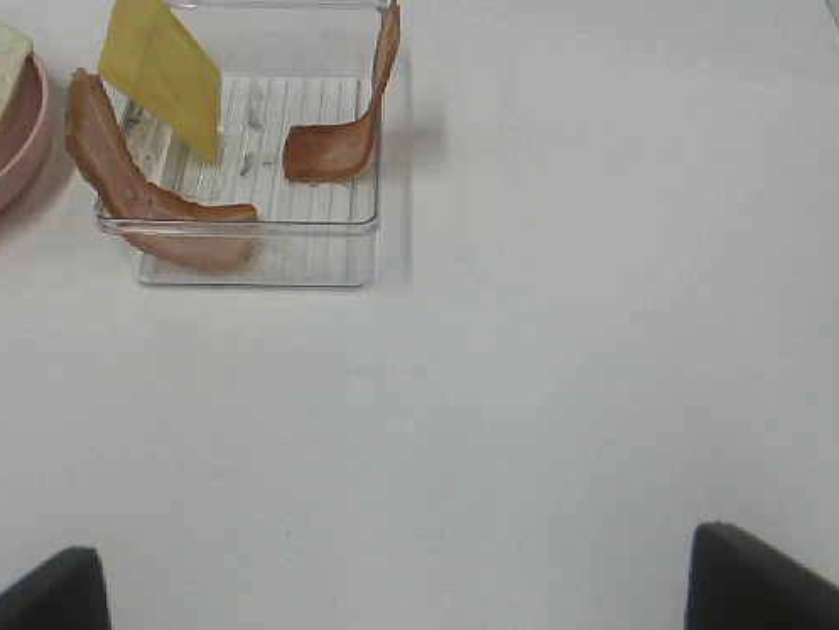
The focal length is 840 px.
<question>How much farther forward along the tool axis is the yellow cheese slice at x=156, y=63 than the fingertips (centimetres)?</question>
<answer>38.4 cm</answer>
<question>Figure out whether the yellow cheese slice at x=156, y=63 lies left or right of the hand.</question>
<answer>left</answer>
